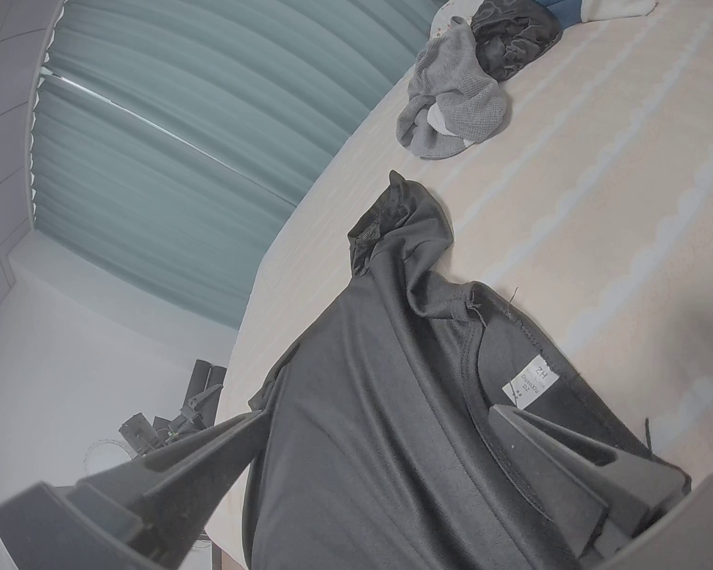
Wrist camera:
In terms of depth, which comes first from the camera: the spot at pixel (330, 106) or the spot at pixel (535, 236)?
the spot at pixel (535, 236)
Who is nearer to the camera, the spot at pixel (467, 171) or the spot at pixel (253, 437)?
the spot at pixel (253, 437)
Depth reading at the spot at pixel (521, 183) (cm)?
18.6 cm
